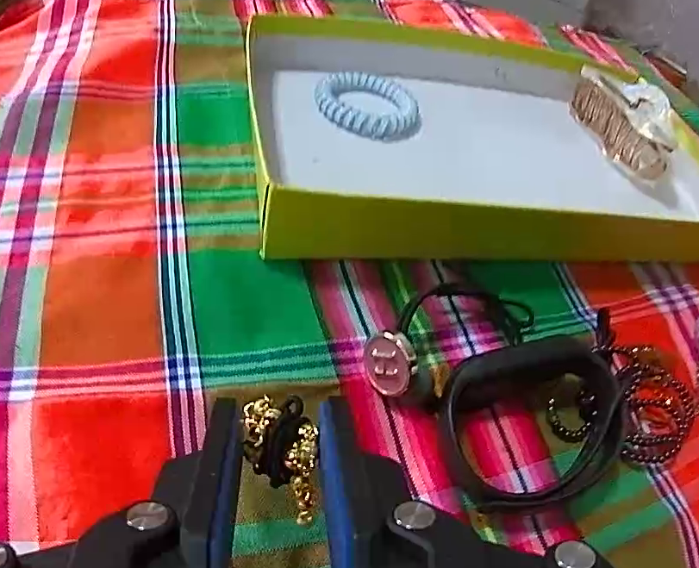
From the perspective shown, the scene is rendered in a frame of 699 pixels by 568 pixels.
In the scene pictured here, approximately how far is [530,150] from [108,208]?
216 mm

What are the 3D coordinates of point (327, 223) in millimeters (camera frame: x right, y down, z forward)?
(-7, -20, 179)

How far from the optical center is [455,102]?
0.289m

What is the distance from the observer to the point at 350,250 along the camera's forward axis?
0.627 feet

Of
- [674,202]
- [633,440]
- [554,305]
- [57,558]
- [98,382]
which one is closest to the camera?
[57,558]

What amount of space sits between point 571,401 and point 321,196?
0.115 meters

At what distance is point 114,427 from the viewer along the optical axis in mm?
138

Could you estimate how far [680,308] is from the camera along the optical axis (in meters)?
0.226

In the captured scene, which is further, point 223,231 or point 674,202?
point 674,202

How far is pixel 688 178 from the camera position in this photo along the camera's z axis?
11.48 inches

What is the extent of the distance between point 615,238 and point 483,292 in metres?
0.076

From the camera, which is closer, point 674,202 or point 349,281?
point 349,281

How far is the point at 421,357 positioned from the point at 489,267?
57mm

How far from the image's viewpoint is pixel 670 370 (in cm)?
19.9

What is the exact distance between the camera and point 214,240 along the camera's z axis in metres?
0.192

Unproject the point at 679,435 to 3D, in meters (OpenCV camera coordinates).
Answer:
(0.129, 0.057, 0.169)

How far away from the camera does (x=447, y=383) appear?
6.32 inches

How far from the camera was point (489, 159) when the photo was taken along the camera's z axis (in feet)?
0.847

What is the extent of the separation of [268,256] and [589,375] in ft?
0.400

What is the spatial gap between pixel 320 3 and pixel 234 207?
22.1 cm

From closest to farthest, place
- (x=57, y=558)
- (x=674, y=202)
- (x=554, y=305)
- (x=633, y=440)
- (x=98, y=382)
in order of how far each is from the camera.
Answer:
(x=57, y=558), (x=98, y=382), (x=633, y=440), (x=554, y=305), (x=674, y=202)

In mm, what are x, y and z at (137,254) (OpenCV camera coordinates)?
(-76, -10, 180)

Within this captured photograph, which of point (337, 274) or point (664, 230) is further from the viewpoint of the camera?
point (664, 230)
